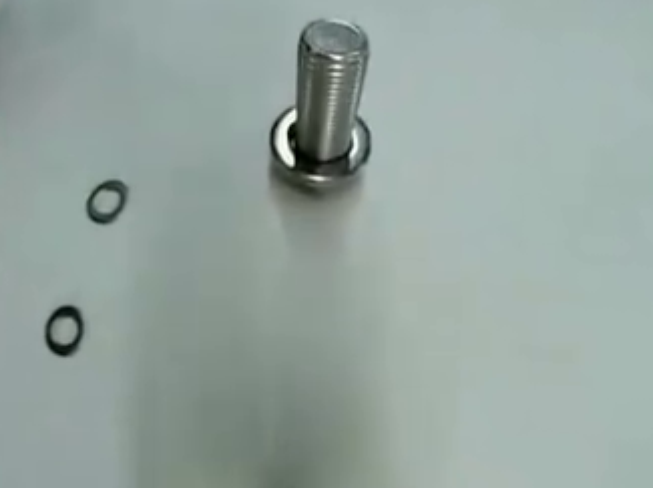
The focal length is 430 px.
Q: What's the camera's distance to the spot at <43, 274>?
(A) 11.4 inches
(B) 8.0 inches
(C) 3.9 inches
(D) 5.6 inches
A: D
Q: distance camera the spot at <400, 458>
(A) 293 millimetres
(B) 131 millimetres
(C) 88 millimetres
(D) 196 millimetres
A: B
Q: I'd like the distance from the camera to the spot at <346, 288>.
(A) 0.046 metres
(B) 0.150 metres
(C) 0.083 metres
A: B
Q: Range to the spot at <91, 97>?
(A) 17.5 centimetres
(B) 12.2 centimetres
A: A
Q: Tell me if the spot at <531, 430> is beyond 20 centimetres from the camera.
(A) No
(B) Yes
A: A
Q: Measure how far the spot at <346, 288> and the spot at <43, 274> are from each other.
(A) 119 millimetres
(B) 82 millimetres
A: A
